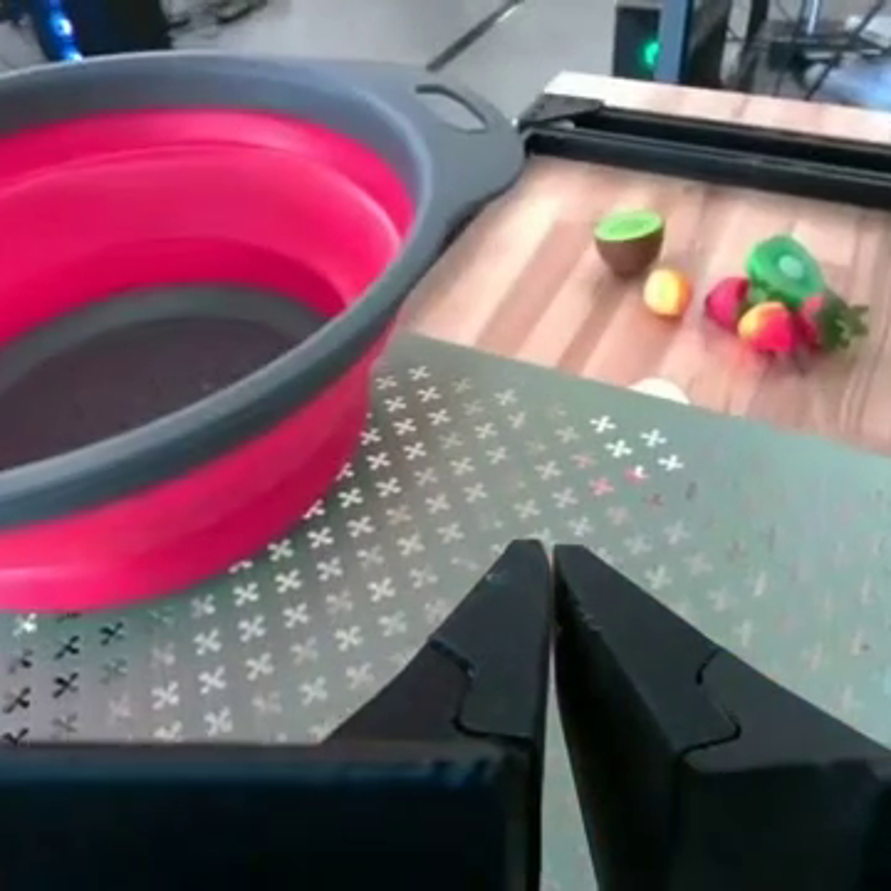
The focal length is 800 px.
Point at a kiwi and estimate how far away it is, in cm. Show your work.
Position in the image: (627, 236)
Opposite edges: (595, 243), (662, 243)
Apparent span = 662 - 595 = 67 px
True span ~ 4.5 cm
Distance from the camera = focal length * true span / apparent span = 800 * 4.5 / 67 = 53.7 cm
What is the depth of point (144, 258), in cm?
25.7
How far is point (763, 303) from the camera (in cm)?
49.1
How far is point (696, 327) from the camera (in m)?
0.523
